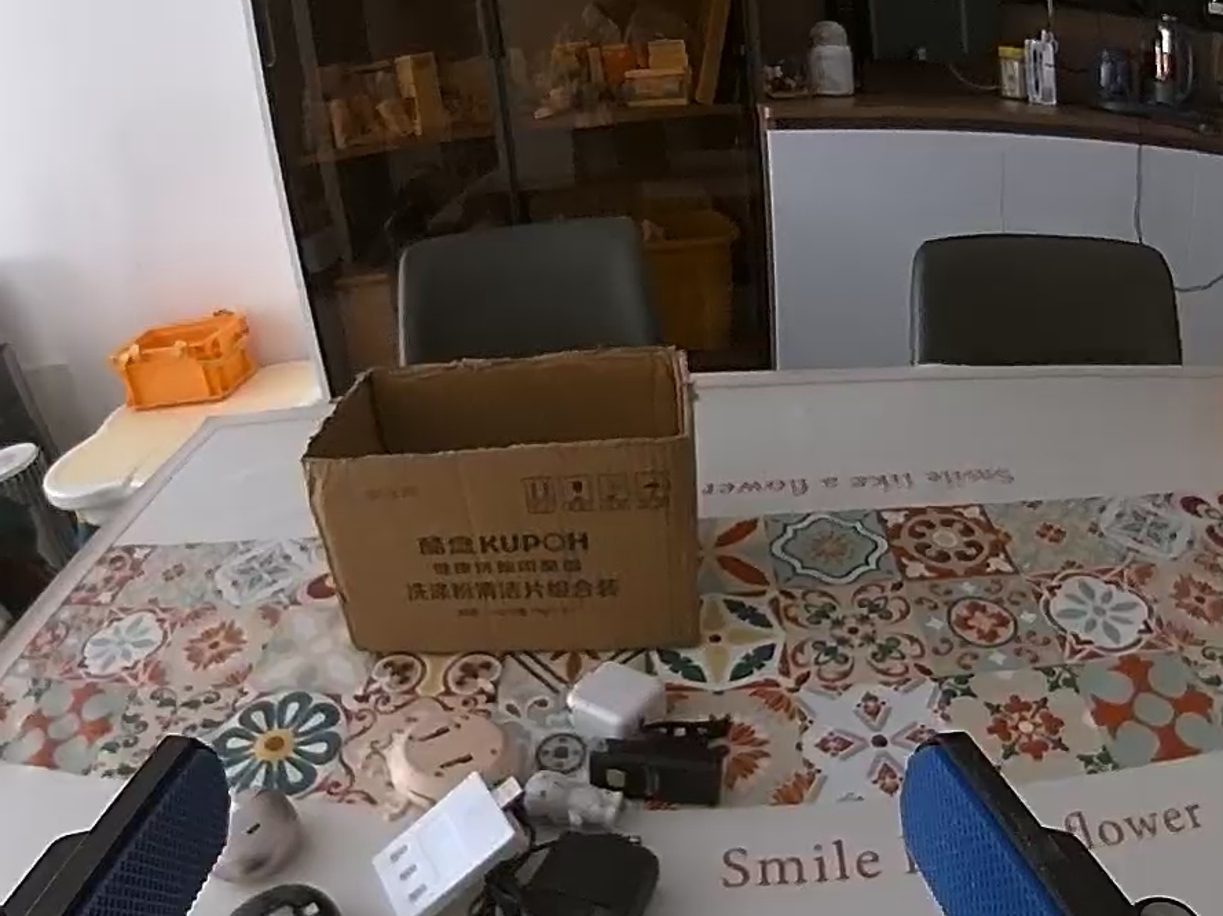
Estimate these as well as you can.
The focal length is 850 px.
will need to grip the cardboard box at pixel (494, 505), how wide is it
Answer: That'd be about 229 mm.
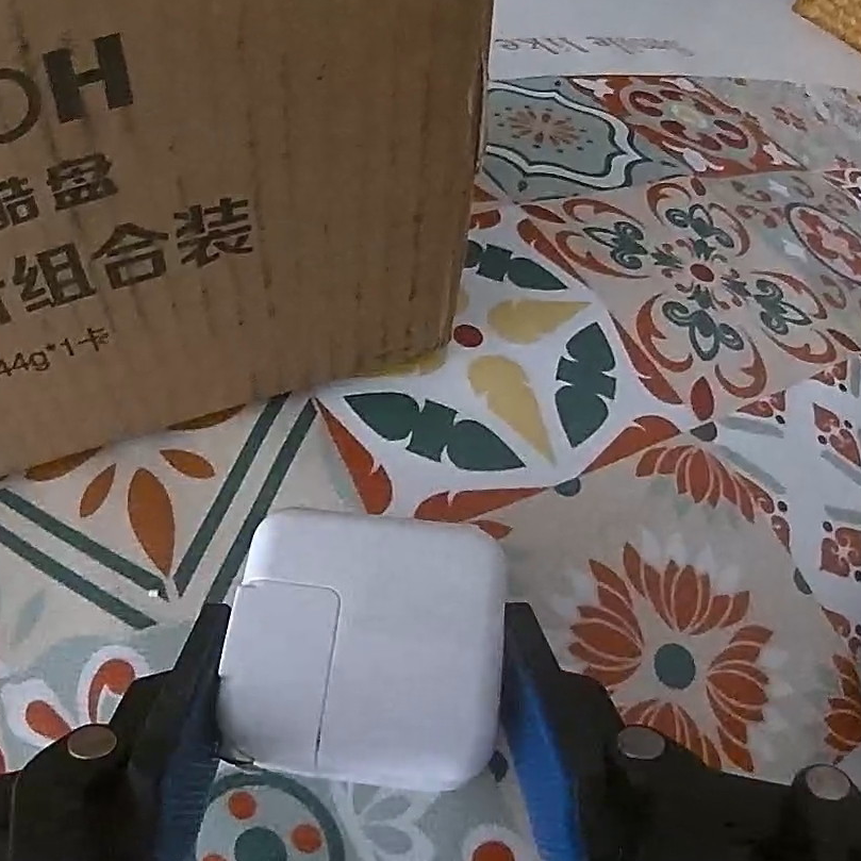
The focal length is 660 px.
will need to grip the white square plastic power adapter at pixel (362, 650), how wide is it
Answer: That'd be about 41 mm.
